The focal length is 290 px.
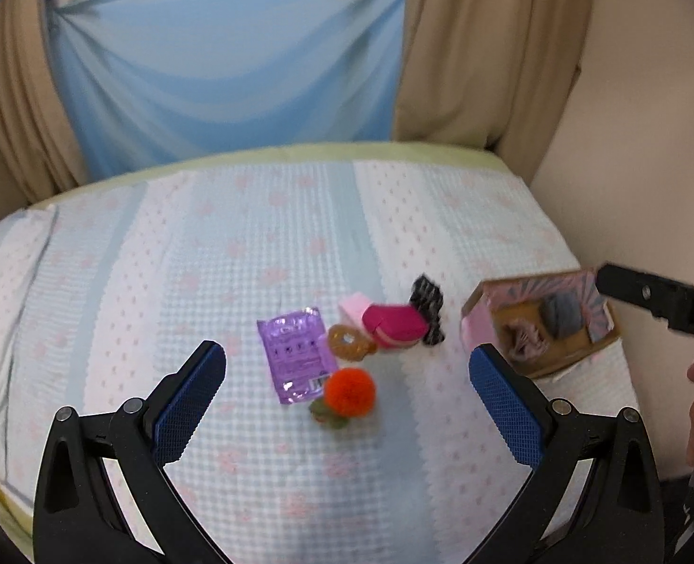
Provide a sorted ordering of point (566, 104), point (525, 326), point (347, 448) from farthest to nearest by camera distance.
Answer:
point (566, 104) → point (525, 326) → point (347, 448)

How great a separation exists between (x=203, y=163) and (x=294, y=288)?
1.697 ft

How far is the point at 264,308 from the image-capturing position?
0.47 m

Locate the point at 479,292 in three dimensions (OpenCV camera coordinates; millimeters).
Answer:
(206, 19, 420)

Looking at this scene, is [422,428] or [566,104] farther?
[566,104]

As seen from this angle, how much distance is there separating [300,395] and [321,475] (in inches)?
4.84

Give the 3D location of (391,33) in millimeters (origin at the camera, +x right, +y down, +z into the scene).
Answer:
(132, -729, 611)

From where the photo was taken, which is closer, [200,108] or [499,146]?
[200,108]

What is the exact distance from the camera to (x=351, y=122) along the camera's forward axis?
33.47 inches

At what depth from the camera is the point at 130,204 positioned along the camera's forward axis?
1.964ft

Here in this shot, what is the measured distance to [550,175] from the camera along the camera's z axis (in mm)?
737

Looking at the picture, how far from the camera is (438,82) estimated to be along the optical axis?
2.024ft

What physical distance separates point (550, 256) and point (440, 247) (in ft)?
1.02

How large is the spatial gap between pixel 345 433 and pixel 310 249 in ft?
1.10

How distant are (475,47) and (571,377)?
2.617 feet

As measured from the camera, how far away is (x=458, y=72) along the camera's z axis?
0.58 meters

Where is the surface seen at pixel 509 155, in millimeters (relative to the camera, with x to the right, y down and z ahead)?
(536, -409, 775)

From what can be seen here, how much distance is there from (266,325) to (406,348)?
0.23 metres

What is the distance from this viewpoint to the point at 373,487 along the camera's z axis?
0.32m

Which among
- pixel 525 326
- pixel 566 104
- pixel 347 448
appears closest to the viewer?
pixel 347 448

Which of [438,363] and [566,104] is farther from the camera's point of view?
[566,104]

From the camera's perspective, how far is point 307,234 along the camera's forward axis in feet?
1.87

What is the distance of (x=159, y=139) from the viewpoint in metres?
0.71
